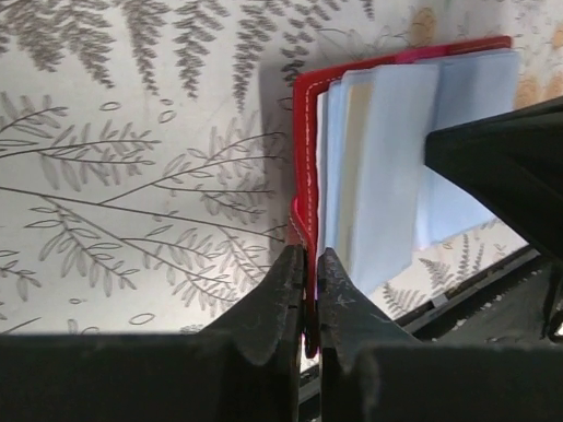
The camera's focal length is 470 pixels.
1. what depth is pixel (147, 308) at
I need it in inches.
6.4
2. What's the depth to pixel (366, 288), in inches?
8.7
3. Can you tell how far pixel (65, 70) is from the camera, in inches?
4.8
4. What's the range from the camera to pixel (555, 339), in inches?
17.1
5. Determine whether pixel (354, 53) or pixel (425, 212) is closer to the camera.
pixel (354, 53)
6. What's the spatial distance between pixel (555, 339) and pixel (354, 53), in inches?
15.4
